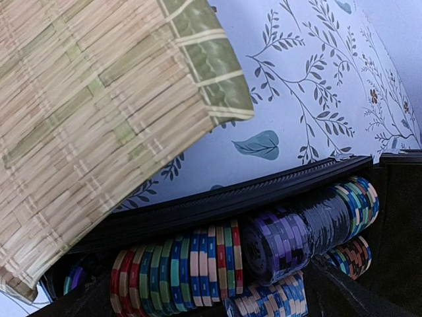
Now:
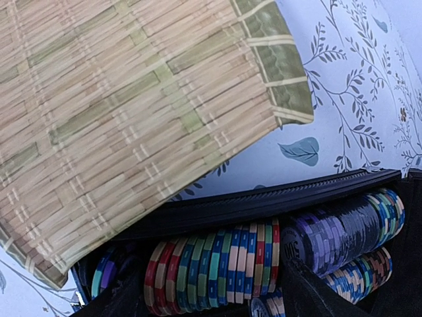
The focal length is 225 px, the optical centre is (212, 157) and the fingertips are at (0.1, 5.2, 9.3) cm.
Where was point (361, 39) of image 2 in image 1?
[320, 23]
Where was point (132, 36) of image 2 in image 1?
[68, 53]
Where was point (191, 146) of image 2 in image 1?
[126, 158]
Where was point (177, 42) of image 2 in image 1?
[107, 53]
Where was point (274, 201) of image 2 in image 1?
[226, 203]
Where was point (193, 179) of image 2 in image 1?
[131, 190]
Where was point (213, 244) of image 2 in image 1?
[171, 250]
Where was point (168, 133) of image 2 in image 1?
[104, 147]
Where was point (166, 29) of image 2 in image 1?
[98, 41]
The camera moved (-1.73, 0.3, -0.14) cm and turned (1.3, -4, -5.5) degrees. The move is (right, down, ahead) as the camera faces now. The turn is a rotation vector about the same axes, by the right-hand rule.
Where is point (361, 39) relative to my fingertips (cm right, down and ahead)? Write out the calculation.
In image 1: (320, 23)
Lens distortion: too large to triangulate
Estimated depth ≈ 14.1 cm
Right of the camera ≈ 12.3 cm
Down from the camera ≈ -9.7 cm
From the fingertips = (right, down, depth) - fingertips = (12.3, -9.7, 14.1) - (0.1, 5.2, 9.3) = (12.2, -14.9, 4.8) cm
If I closed now, would that point be between the fingertips? no
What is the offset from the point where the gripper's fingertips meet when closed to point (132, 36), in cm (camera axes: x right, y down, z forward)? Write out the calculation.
In image 1: (68, 53)
Lens distortion: too large to triangulate
Estimated depth ≈ 8.0 cm
Right of the camera ≈ -3.3 cm
Down from the camera ≈ -5.0 cm
From the fingertips = (right, down, depth) - fingertips = (-3.3, -5.0, 8.0) - (0.1, 5.2, 9.3) = (-3.4, -10.2, -1.3) cm
If I closed now, would that point be between the fingertips? no
